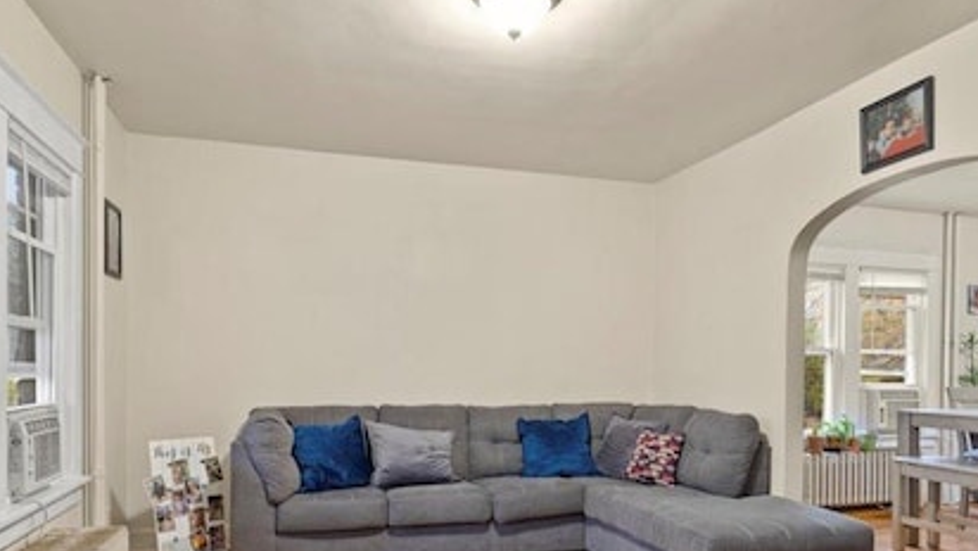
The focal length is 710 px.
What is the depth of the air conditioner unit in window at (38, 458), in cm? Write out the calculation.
Opposite edges: (32, 404), (33, 494)
Real span: about 35.5 cm
Apparent span = sqrt((33 - 32)^2 + (494 - 404)^2) = 90 px
Depth = focal length * real span / apparent span = 710 * 35.5 / 90 = 280.1 cm
